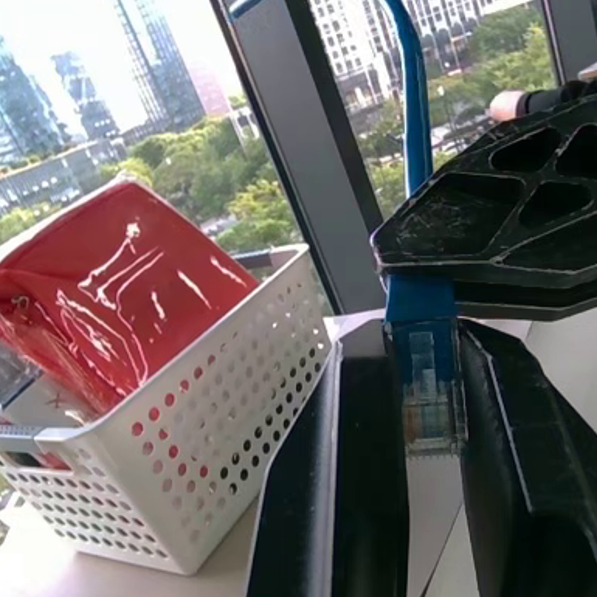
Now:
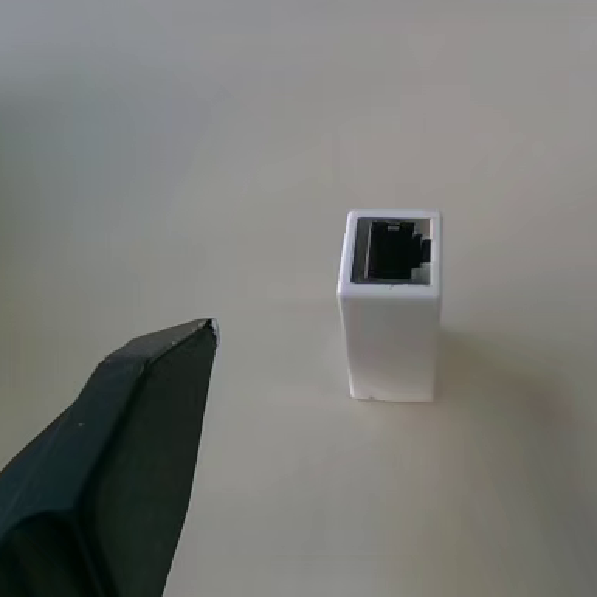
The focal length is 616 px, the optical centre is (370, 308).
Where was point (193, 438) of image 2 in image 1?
on the gripper
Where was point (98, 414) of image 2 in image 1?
on the gripper
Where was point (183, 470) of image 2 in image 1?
on the gripper
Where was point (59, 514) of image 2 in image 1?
on the gripper
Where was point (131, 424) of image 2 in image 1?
on the gripper
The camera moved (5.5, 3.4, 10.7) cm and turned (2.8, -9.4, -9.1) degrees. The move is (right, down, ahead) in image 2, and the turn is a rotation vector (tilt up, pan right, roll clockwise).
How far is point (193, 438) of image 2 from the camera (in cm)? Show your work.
Match in image 1: it moves with the camera, so can't triangulate
Depth ≈ 8.8 cm
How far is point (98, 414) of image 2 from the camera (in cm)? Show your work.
Match in image 1: it moves with the camera, so can't triangulate
Depth ≈ 6.7 cm
